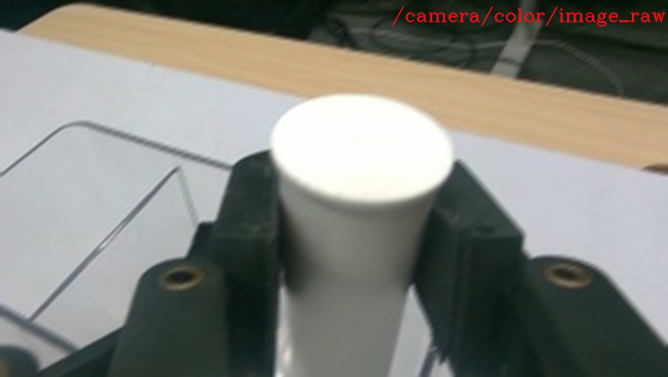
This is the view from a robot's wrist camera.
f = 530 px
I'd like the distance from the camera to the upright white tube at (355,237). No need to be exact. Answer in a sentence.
The estimated depth of the upright white tube at (355,237) from the camera is 8 cm.
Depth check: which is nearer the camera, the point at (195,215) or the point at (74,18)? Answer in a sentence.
Measured from the camera, the closer of the point at (195,215) and the point at (74,18) is the point at (195,215).
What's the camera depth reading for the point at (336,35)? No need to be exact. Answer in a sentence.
The distance between the camera and the point at (336,35) comes out to 163 cm.
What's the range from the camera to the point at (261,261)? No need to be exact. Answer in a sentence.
By my estimate, the point at (261,261) is 7 cm from the camera.
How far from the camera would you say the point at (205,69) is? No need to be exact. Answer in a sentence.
The camera sees the point at (205,69) at a depth of 41 cm.
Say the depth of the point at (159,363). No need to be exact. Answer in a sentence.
In this image, the depth of the point at (159,363) is roughly 5 cm.
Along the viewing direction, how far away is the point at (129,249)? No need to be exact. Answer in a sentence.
The estimated depth of the point at (129,249) from the camera is 15 cm.
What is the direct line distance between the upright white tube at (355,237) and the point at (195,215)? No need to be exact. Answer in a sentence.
The distance separating the upright white tube at (355,237) and the point at (195,215) is roughly 9 cm.
